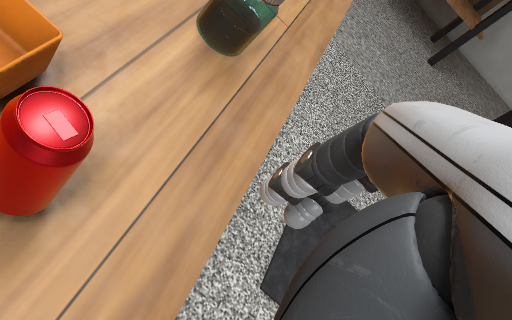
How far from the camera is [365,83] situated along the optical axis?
120.29 inches

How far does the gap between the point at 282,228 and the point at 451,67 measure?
355.1 cm

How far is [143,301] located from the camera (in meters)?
0.42

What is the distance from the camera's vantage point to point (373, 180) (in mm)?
117

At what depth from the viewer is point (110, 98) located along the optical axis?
20.27 inches

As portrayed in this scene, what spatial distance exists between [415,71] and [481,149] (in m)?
4.04

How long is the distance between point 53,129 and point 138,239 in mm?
170

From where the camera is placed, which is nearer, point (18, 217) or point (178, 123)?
point (18, 217)

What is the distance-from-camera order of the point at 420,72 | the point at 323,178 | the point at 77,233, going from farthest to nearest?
the point at 420,72, the point at 77,233, the point at 323,178

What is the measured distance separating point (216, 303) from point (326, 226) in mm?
714

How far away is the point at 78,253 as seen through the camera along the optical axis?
406 millimetres

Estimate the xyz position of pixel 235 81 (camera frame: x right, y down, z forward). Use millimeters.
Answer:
(-32, -121, 682)

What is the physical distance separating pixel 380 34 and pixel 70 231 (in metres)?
3.70

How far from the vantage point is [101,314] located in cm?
39.3

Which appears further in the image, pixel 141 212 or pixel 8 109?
pixel 141 212

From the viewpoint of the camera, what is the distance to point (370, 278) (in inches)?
3.21

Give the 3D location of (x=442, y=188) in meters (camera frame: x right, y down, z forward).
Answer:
(0.036, 0.006, 0.086)

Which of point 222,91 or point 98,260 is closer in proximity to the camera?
point 98,260

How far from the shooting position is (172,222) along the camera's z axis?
19.13 inches

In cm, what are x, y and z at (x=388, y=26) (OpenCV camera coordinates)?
(118.4, -119.2, 394.4)

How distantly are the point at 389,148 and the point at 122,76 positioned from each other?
1.591ft

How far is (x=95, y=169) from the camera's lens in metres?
0.46

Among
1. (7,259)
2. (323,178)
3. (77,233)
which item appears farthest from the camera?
(77,233)
